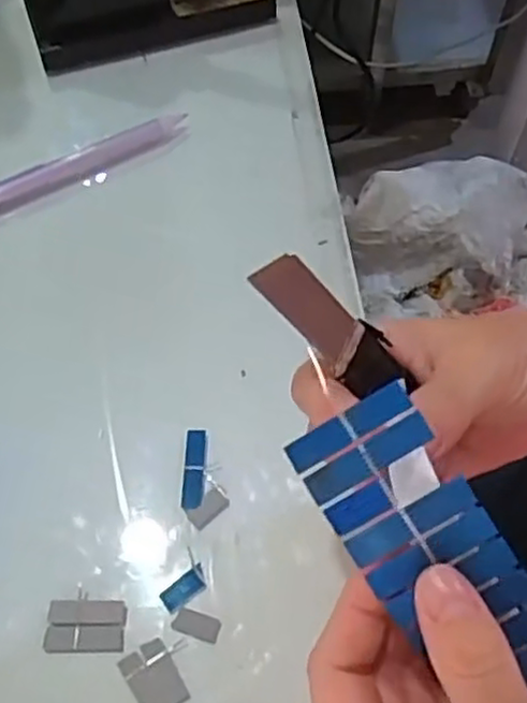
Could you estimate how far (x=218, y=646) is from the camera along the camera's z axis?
0.328 metres

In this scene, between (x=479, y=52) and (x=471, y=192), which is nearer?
(x=471, y=192)

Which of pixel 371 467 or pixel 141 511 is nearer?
pixel 371 467

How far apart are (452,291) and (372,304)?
0.100 metres

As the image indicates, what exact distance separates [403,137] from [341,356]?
1.395 metres

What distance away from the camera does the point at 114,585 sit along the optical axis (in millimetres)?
337

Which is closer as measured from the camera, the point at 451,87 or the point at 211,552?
the point at 211,552

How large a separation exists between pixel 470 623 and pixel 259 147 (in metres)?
0.334

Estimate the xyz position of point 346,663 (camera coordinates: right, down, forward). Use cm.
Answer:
(2.3, 8.6, 21.0)

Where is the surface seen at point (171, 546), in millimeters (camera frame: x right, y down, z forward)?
(-42, 89, 346)

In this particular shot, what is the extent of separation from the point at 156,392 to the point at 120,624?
110 mm

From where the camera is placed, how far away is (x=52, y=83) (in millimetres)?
487

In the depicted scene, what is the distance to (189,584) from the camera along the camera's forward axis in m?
0.337

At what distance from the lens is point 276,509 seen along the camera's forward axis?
35.4 centimetres

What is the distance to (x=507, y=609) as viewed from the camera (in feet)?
0.701

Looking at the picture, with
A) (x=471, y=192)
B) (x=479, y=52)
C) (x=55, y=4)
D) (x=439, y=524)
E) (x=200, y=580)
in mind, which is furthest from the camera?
(x=479, y=52)

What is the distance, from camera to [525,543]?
0.425 metres

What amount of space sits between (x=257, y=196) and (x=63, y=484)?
0.197 meters

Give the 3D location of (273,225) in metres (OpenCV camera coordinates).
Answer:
(0.006, -0.072, 0.433)

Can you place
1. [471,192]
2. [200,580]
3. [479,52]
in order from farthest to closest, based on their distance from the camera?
1. [479,52]
2. [471,192]
3. [200,580]

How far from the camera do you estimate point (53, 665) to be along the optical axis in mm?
323

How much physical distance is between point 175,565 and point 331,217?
213 millimetres

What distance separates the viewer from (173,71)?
49.1 centimetres
